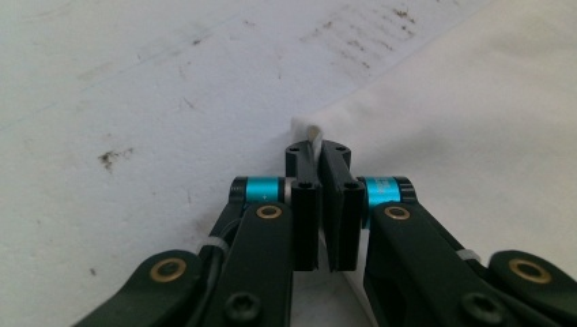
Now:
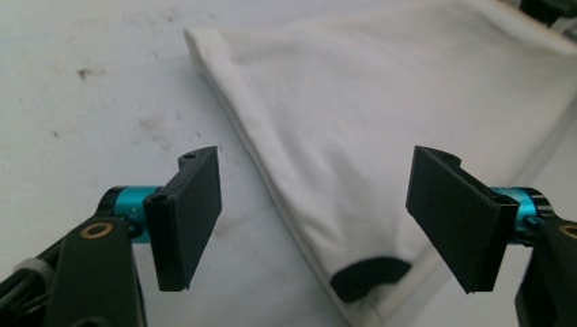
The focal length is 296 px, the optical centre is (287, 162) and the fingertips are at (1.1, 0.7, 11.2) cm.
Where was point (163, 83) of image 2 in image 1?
[212, 151]
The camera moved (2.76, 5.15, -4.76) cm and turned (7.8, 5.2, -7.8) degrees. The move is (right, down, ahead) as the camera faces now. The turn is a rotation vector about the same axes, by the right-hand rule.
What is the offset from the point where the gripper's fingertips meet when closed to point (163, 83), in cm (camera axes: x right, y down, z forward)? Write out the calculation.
Match in image 1: (212, 151)
Lens distortion: small
Without the rotation = (212, 151) rotated by (-7.8, -5.2, 7.8) degrees = (182, 179)
Disparity in y = 179 - 83 = 96 px
Pixels from centre = 179 - 162 = 17 px
Depth = (focal length * move down - pixels from centre * move ahead) / disparity = (296 * 5.15 - 17 * (-4.76)) / 96 = (1524.4 - (-80.92)) / 96 = 1605.32 / 96 = 16.7 cm
Right of the camera = (x - centre x) * depth / focal length = (163 - 287) * 16.7 / 296 = -7.0 cm
Down from the camera = (y - centre y) * depth / focal length = (83 - 162) * 16.7 / 296 = -4.5 cm
From the fingertips = (right, down, depth) - fingertips = (-7.0, -4.5, 16.7) - (1.1, 0.7, 11.2) = (-8.1, -5.2, 5.5) cm
Between the fingers? no
